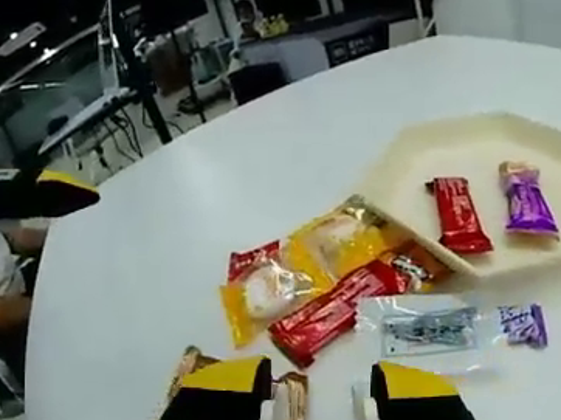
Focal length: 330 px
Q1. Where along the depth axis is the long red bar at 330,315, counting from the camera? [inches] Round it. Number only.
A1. 7

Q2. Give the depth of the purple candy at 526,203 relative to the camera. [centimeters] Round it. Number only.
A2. 18

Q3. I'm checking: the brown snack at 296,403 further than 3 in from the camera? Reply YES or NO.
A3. YES.

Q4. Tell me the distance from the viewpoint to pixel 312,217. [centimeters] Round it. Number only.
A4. 28

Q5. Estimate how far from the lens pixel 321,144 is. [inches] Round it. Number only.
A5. 16

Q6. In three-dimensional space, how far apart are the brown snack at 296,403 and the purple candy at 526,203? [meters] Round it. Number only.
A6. 0.19

